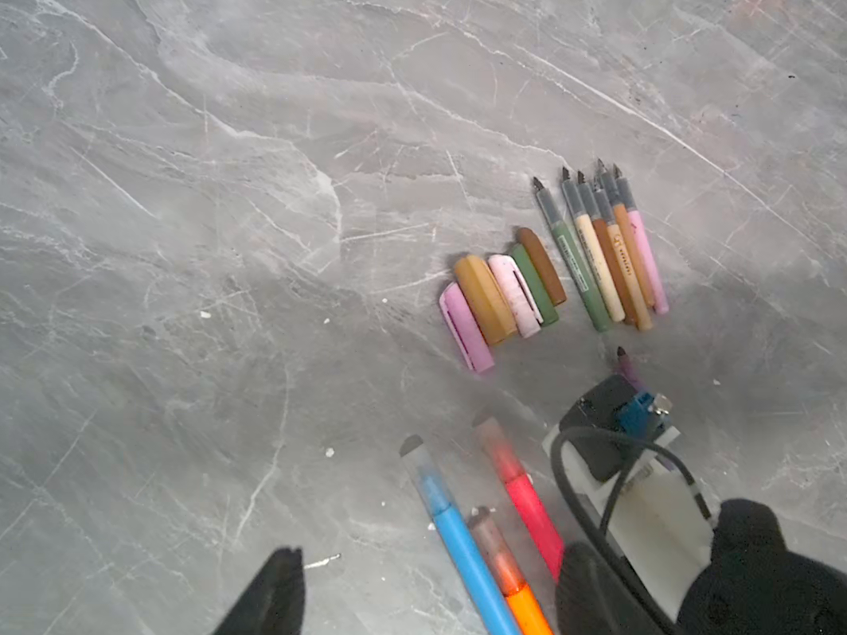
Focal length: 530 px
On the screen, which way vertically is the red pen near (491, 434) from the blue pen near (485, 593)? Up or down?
up
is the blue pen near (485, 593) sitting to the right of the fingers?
yes
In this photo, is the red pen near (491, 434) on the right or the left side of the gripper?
right
